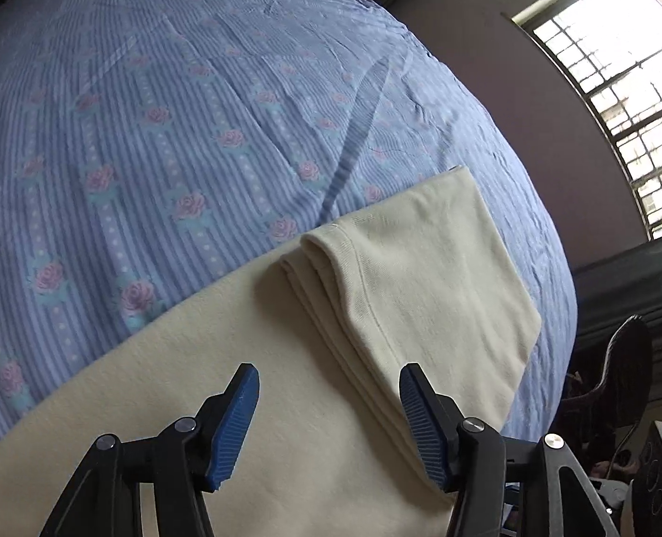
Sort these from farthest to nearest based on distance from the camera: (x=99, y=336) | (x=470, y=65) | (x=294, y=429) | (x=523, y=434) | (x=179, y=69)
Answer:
(x=470, y=65) → (x=523, y=434) → (x=179, y=69) → (x=294, y=429) → (x=99, y=336)

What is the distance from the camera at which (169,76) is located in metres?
0.189

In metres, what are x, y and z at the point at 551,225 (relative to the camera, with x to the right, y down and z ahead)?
(0.620, -0.137, 0.649)

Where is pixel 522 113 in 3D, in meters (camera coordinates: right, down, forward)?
(1.025, -0.866, 1.163)

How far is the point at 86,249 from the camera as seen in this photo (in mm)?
125

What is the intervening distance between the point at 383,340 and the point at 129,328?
0.499 feet

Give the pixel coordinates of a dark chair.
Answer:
[618,377]

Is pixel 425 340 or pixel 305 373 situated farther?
pixel 425 340

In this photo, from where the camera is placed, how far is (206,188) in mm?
177

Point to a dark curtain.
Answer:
(641,296)

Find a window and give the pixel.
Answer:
[627,97]

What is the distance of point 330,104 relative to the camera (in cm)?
28.1

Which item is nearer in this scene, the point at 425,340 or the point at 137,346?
the point at 137,346

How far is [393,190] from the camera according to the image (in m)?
0.276

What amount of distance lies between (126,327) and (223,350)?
5.7 cm

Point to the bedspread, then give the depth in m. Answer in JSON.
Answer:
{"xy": [143, 140], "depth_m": 0.162}

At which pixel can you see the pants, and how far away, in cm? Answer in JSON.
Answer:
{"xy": [257, 429], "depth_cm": 14.0}

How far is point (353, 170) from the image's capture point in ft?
0.837

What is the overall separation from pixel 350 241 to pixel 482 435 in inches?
5.22

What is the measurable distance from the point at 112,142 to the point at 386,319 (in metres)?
0.231

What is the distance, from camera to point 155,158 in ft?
0.536

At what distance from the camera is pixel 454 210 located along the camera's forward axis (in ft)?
0.918
